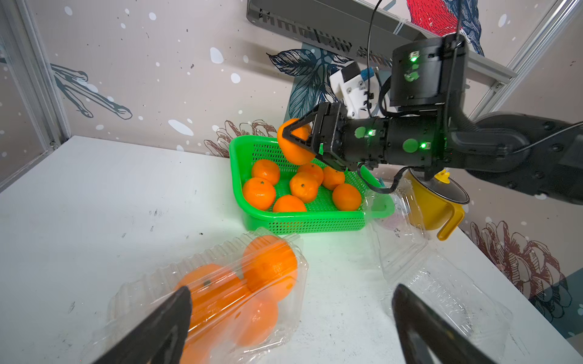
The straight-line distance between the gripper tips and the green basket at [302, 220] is 31 centimeters.
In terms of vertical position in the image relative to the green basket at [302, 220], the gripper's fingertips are further down.
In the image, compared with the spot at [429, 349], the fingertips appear higher.
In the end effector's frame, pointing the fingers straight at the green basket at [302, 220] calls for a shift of 2 centimeters to the right and 16 centimeters down.
